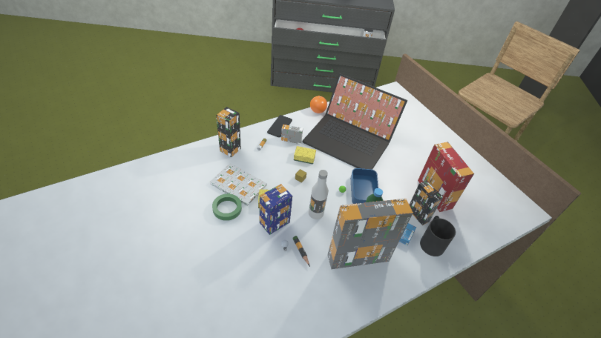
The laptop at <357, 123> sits 1.84 metres from the camera.
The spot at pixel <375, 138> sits 1.81 metres from the camera.
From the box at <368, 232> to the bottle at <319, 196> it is 0.25 metres.
